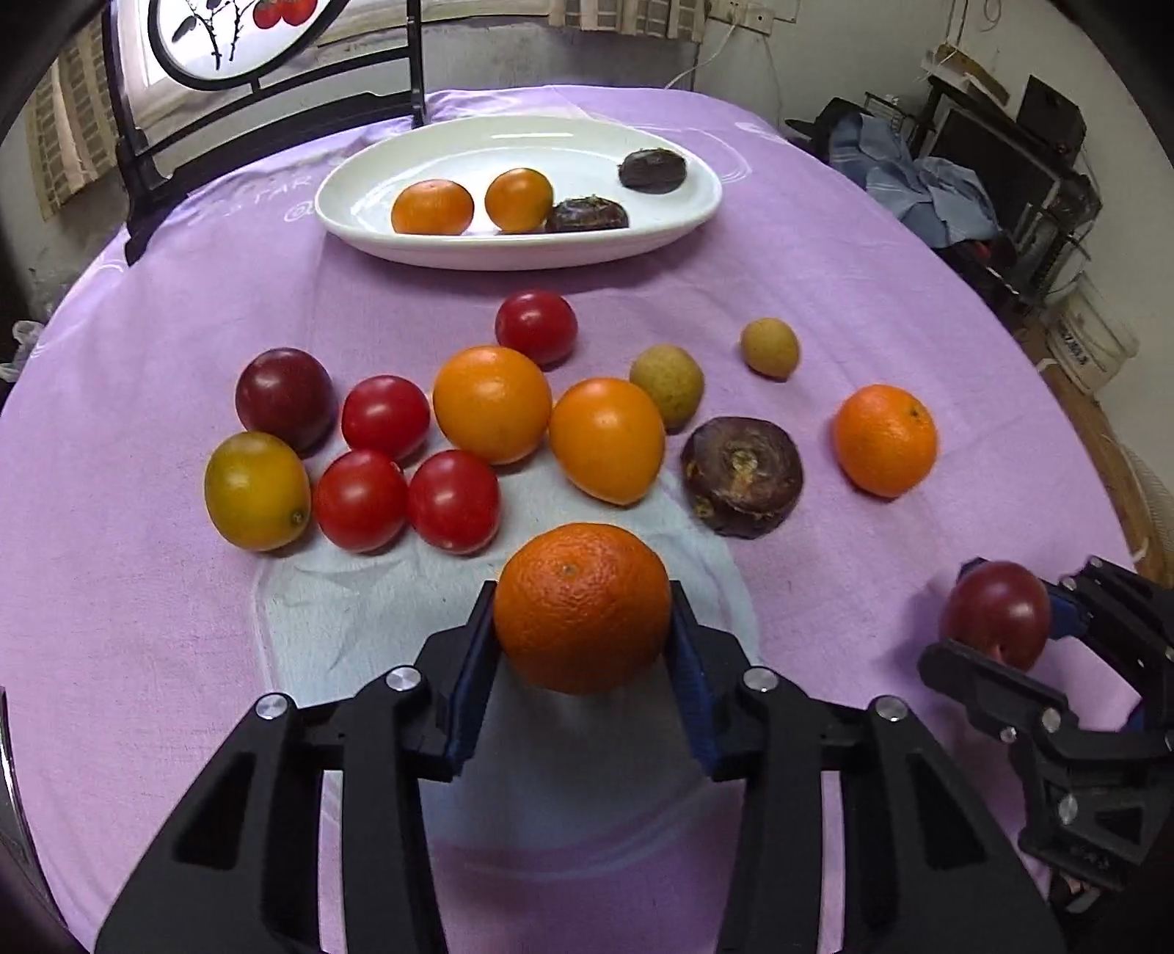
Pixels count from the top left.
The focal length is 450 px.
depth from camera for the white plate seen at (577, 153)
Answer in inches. ~11.3 in.
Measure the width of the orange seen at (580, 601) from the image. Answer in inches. ~1.6 in.
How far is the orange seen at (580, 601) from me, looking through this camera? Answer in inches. ~3.7 in.
